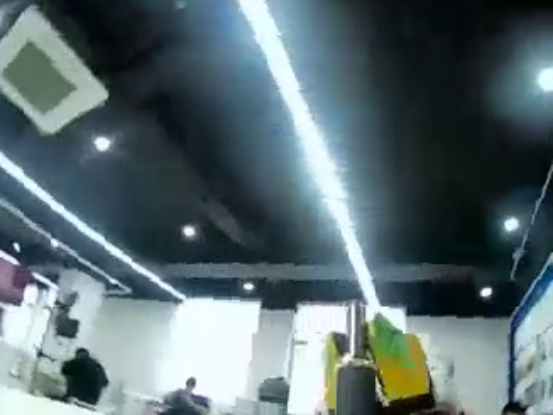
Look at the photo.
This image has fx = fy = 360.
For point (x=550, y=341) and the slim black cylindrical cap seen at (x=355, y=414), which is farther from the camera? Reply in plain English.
Of the pair point (x=550, y=341) and the slim black cylindrical cap seen at (x=355, y=414), the one farther out is point (x=550, y=341).
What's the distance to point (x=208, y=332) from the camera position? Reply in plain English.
Point (x=208, y=332) has a depth from the camera of 522.2 centimetres.
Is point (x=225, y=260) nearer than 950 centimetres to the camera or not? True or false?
True.
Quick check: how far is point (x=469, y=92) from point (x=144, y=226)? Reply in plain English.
Measured point to point, point (x=469, y=92) and point (x=144, y=226) are 373.9 centimetres apart.
